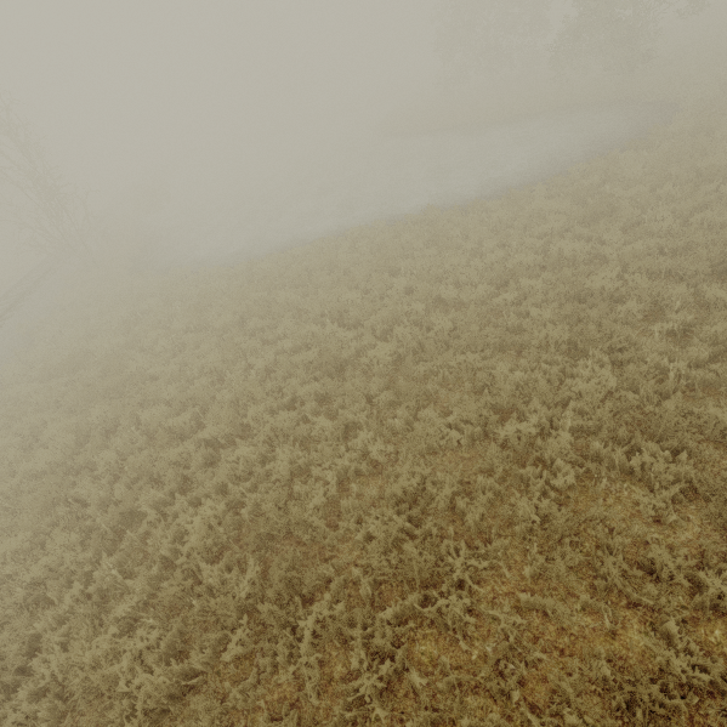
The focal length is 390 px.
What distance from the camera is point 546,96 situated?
23.8 meters

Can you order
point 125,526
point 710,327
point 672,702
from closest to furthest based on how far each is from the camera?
1. point 672,702
2. point 710,327
3. point 125,526

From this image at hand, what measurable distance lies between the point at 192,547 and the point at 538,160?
18777mm

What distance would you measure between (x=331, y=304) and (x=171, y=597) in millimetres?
7230

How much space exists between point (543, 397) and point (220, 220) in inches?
949

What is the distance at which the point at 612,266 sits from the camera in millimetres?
8584

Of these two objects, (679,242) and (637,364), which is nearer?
(637,364)

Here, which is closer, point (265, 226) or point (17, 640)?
point (17, 640)

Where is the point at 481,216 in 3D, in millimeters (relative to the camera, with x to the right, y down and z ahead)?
(3851, -4819, 12625)

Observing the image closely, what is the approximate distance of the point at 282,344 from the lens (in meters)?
10.0

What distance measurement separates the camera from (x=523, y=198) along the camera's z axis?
12.3m

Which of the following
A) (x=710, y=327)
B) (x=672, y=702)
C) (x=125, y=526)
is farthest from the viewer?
(x=125, y=526)

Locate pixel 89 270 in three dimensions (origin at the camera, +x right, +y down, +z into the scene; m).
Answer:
(-15.13, -5.16, 21.32)

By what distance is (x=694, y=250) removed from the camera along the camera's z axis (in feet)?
25.1

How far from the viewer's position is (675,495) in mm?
4883

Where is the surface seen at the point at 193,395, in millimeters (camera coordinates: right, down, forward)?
(-3877, 714, 8873)

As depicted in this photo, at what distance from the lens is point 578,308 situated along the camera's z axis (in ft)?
27.1

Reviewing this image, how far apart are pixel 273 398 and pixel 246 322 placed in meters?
4.51

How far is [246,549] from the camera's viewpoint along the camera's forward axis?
6.05 metres

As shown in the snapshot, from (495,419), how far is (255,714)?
15.8 ft

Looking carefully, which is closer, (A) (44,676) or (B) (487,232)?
(A) (44,676)

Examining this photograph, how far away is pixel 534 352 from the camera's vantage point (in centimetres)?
723
